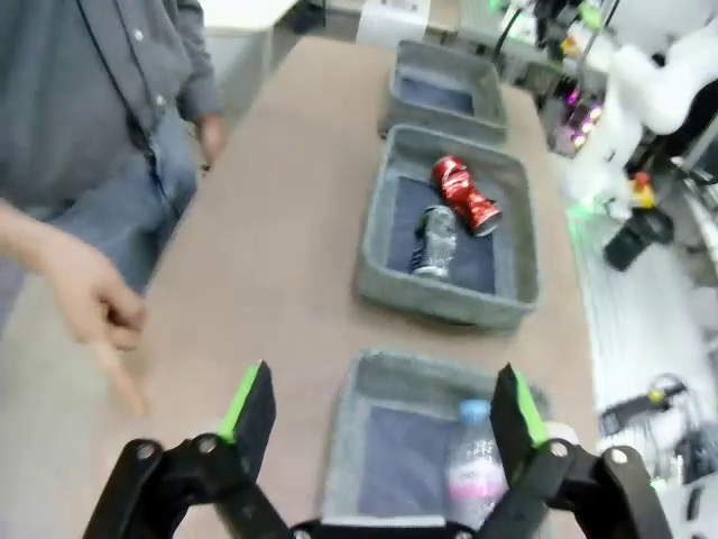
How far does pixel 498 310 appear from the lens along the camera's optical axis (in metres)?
0.450

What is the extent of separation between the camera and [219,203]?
21.77 inches

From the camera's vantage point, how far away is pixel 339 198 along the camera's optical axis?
0.591 m

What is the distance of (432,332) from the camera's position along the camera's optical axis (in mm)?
491

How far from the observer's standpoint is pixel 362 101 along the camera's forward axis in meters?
0.750

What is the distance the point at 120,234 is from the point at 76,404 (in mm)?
1053

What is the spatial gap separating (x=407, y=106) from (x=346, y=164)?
14.2 centimetres

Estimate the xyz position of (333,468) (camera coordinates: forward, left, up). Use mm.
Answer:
(369, 29, -190)

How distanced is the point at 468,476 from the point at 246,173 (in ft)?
1.670

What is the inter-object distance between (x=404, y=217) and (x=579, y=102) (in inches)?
79.48

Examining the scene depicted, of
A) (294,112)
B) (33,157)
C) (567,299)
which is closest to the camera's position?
(33,157)

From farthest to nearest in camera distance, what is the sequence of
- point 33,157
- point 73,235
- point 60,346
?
point 60,346
point 73,235
point 33,157

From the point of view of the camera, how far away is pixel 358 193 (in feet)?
1.980

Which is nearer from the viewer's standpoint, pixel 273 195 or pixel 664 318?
pixel 273 195

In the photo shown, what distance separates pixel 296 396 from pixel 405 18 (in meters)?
1.691

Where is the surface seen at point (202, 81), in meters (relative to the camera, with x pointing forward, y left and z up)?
(0.613, 0.279, 0.336)

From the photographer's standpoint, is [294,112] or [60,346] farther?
[60,346]

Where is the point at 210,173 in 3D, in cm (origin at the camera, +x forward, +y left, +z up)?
(58.3, 23.5, 15.6)

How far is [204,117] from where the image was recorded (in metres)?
0.649

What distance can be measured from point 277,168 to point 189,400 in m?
0.370

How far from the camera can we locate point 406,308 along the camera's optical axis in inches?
18.79

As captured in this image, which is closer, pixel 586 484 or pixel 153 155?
pixel 586 484

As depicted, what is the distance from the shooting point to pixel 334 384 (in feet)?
1.433
